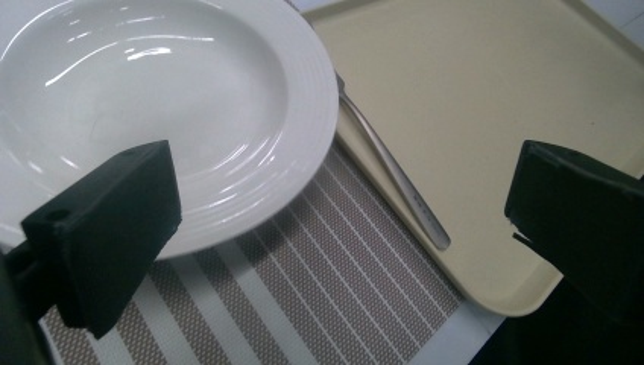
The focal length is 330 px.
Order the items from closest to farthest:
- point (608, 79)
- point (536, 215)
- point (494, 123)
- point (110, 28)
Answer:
point (536, 215) → point (110, 28) → point (494, 123) → point (608, 79)

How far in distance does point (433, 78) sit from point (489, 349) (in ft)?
0.681

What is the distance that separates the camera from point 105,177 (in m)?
0.067

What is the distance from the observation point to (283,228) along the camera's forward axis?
0.650 feet

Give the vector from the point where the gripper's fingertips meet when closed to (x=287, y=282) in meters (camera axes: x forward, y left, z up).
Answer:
(0.077, 0.024, -0.060)

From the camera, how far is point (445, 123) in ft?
0.861

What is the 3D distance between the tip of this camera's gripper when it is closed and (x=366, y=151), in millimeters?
130

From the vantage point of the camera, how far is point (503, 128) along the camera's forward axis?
275 millimetres

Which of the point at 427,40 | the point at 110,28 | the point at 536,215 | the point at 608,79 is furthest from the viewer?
the point at 608,79

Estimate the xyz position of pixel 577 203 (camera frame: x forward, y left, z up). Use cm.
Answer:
(6.9, -5.4, -0.4)

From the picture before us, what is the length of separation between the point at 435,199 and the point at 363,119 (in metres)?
0.076

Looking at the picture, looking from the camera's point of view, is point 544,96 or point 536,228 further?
point 544,96

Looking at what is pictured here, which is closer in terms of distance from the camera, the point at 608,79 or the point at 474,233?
the point at 474,233

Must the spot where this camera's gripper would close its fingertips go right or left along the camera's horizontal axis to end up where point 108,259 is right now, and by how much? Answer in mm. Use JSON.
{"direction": "left", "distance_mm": 45}

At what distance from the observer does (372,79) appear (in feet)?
0.870

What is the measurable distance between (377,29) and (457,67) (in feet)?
0.263

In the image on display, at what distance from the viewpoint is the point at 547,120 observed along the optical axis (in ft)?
0.961

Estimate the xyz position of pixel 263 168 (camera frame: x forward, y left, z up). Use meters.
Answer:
(0.184, 0.033, 0.008)

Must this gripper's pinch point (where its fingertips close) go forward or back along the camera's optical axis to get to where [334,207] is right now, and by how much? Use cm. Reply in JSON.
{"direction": "forward", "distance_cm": 10.4}

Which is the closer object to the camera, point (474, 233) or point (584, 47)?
point (474, 233)

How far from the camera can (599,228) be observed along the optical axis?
0.066 metres

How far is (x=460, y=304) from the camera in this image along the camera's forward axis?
20.2 centimetres

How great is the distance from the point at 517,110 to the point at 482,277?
163 mm

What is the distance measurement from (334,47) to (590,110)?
255 mm

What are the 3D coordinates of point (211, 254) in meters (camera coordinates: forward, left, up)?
(0.182, 0.061, -0.040)

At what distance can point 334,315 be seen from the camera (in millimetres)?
182

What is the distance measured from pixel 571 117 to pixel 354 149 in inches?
8.97
